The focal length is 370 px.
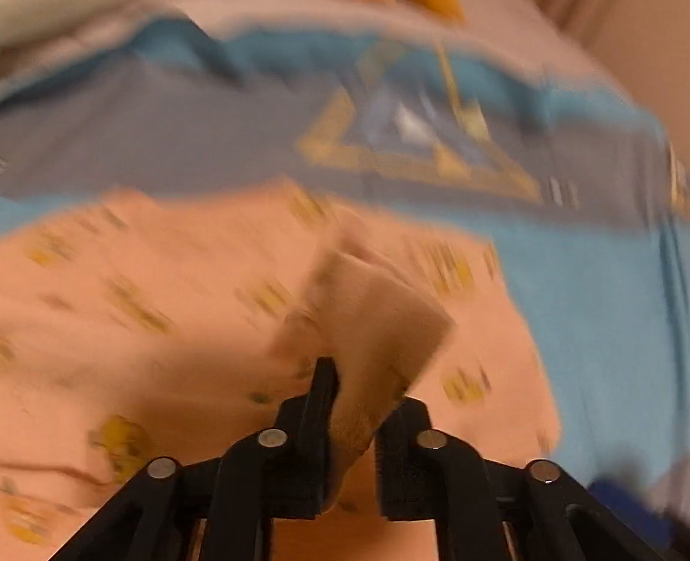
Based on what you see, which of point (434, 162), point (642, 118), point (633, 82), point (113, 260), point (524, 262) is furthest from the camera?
point (633, 82)

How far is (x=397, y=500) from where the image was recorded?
0.069 meters

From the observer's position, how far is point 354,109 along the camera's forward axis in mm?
316

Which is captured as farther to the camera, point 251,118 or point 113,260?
point 251,118

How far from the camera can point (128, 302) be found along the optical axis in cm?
17.8

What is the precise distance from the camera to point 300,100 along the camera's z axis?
30.7cm

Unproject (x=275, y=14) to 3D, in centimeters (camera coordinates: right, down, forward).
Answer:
(-6.8, -24.6, 27.0)

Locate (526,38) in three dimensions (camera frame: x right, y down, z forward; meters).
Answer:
(0.320, -0.433, 0.490)

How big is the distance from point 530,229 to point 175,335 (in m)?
0.285

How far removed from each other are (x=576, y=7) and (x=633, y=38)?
237mm

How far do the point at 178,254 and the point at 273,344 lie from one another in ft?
0.266

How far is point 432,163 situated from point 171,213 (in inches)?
8.58

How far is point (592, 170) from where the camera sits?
1.184ft

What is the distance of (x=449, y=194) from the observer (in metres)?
0.288

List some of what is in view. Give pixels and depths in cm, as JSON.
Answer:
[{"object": "peach garment", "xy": [85, 331], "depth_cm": 16.2}, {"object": "yellow prints", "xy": [126, 298], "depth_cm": 17.8}]

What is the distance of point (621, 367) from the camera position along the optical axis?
22.9 cm

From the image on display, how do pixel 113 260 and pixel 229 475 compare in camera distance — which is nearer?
pixel 229 475

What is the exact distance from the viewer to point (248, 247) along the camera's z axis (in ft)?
0.705
